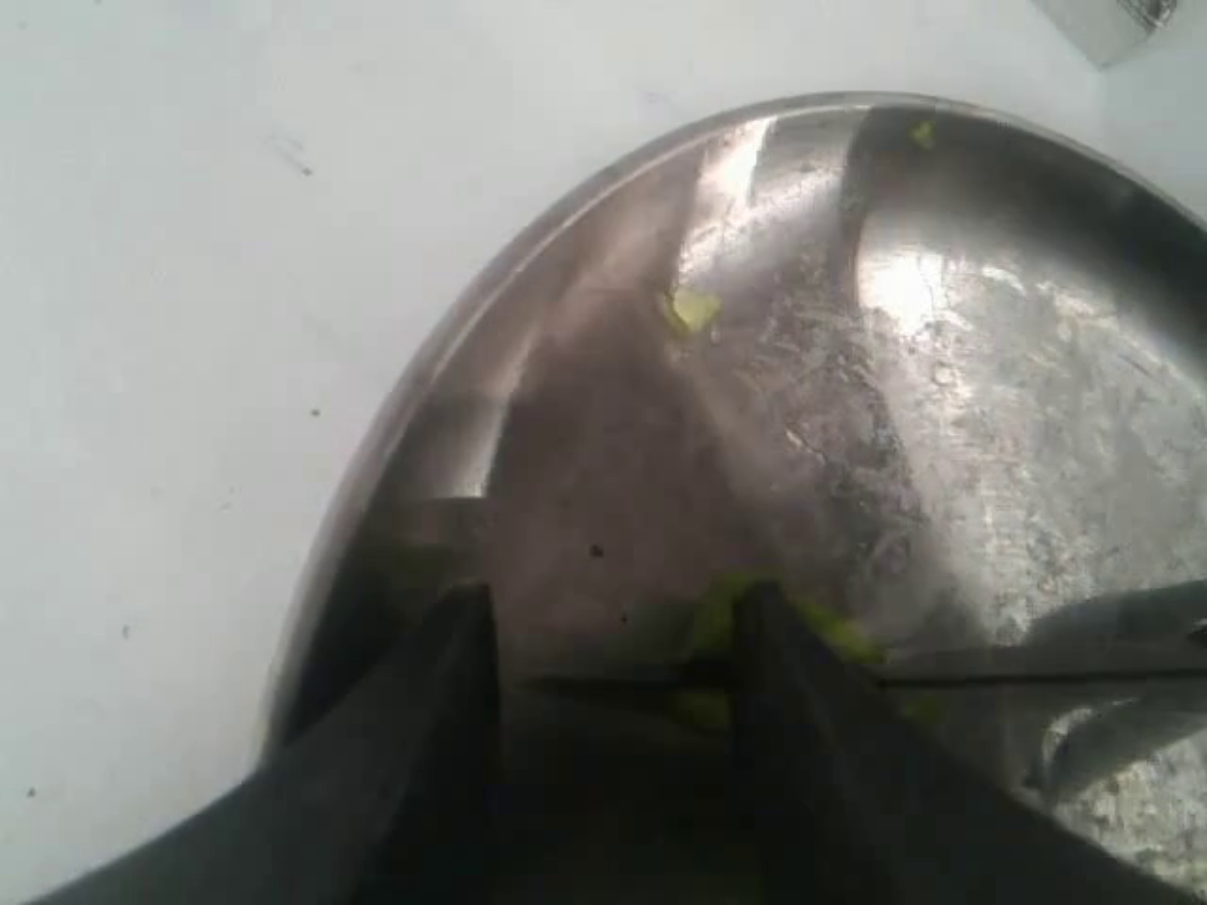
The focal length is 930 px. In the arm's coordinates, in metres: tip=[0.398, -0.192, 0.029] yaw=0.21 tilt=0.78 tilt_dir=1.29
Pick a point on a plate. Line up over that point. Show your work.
Plate: pixel (979, 340)
Where the gripper would land: (609, 659)
Offset right in the image ≈ 0.067 m
Offset up in the image ≈ 0.053 m
Image right, in the arm's axes = (cos(yaw), sin(yaw)) = (cos(0.21), sin(0.21)) = (0.978, 0.208)
Image up, in the arm's axes = (-sin(yaw), cos(yaw)) = (-0.208, 0.978)
Move = offset right × image right + offset up × image up = 0.067 × (0.978, 0.208) + 0.053 × (-0.208, 0.978) = (0.055, 0.066) m
Target = tip + move = (0.398, -0.192) + (0.055, 0.066) = (0.453, -0.126) m
Length of the move = √(0.055² + 0.066²) = 0.086 m
Lined up to begin with (within 0.02 m)? 0.086 ≥ 0.02, so no
